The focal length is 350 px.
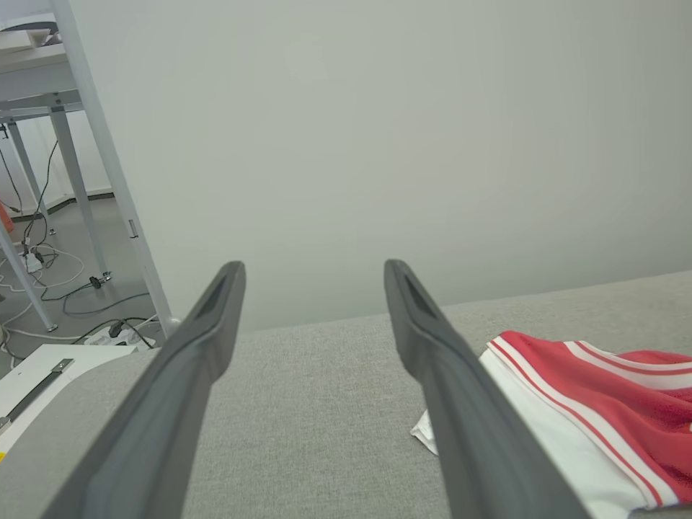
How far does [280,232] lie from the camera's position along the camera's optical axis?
605 millimetres

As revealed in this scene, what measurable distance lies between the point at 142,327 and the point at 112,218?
5.135ft

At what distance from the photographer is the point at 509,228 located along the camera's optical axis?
0.64 meters

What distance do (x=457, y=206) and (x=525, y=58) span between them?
0.756ft

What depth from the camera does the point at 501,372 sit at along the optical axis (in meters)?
0.32

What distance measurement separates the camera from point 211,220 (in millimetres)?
583

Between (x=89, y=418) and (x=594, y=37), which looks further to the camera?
(x=594, y=37)

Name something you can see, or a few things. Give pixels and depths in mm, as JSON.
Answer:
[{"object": "garment", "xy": [633, 417], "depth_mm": 262}]

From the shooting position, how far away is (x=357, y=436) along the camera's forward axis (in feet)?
0.94

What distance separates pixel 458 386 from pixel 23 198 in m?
3.00

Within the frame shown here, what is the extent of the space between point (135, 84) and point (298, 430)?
0.52 meters

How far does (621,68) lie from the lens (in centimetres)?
53.7

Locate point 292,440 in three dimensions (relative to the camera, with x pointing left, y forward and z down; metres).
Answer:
(0.044, 0.285, 0.147)

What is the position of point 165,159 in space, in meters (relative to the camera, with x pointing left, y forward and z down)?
(0.290, 0.527, -0.162)

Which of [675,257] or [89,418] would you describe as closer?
[89,418]

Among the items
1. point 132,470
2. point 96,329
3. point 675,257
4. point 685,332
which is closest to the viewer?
point 132,470

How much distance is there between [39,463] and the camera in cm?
28.2

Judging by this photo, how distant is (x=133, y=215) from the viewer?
1.850ft
